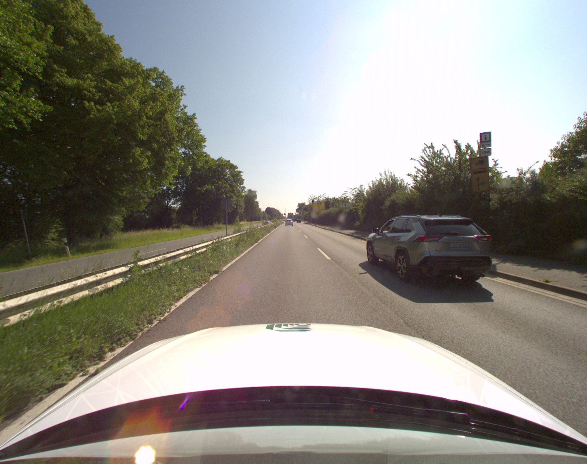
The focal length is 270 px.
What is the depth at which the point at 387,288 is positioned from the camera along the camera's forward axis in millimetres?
6290

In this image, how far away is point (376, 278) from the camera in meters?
7.38

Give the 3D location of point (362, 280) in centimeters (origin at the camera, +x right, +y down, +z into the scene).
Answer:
(174, 121, 706)

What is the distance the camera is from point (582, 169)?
7950 mm

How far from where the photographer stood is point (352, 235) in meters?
24.7

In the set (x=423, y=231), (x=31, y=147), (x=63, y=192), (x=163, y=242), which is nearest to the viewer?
(x=423, y=231)

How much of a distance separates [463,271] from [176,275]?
6103 millimetres

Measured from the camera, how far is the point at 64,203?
19565mm

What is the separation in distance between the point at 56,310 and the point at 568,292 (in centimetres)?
870

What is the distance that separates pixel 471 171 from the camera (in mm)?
11772

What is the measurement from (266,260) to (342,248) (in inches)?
220

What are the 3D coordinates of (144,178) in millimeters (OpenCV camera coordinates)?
(-14553, -5100, 26083)

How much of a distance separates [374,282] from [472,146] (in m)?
11.9

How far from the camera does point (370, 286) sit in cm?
645

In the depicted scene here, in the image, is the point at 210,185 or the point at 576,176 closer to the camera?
the point at 576,176

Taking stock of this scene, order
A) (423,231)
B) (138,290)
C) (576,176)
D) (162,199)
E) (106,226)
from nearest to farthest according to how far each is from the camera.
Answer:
1. (138,290)
2. (423,231)
3. (576,176)
4. (106,226)
5. (162,199)

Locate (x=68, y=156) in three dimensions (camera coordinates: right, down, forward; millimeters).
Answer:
(-14039, -4658, 16485)

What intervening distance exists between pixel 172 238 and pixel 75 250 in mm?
11716

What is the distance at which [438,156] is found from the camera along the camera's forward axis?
14515mm

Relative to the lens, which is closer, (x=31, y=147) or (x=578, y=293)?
(x=578, y=293)

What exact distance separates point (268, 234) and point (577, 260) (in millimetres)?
23295

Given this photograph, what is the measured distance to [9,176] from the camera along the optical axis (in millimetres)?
15831

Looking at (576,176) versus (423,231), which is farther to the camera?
(576,176)
